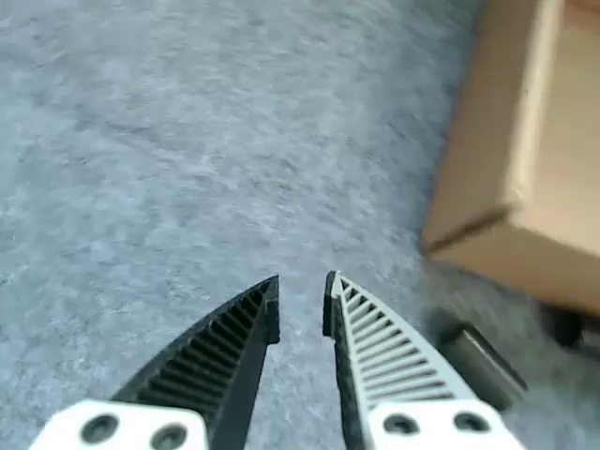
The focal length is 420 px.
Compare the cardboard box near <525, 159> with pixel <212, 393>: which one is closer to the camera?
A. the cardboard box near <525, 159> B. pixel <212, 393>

B

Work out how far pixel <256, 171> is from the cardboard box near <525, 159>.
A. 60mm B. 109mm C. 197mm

B

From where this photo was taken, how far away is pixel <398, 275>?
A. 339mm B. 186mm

B

